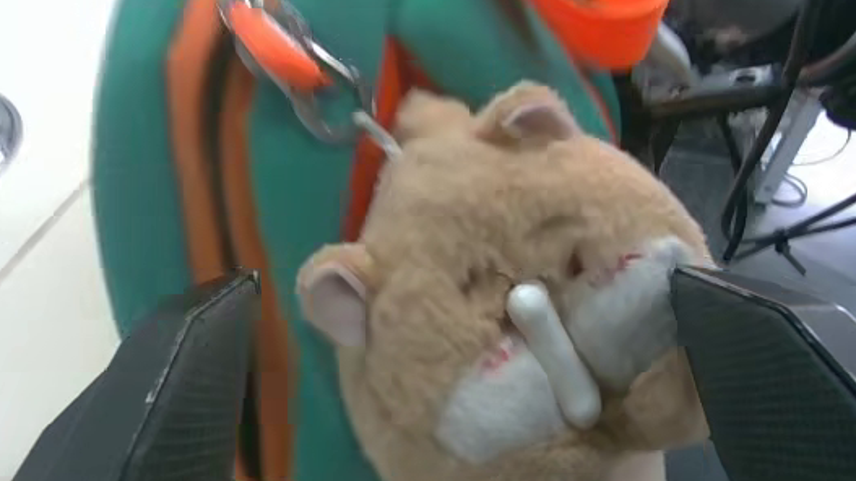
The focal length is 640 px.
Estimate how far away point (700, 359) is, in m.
0.094
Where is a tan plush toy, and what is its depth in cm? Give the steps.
Location: (501, 208)
Edge pixels: (396, 130), (613, 466)
Size in the image = sqrt((613 - 396)**2 + (466 - 130)**2) = 400 px
Physical size ~ 7.7 cm
Depth = focal length * physical size / size in the image = 640 * 7.7 / 400 = 12.3 cm
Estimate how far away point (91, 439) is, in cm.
6.1
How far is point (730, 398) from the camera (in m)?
0.085
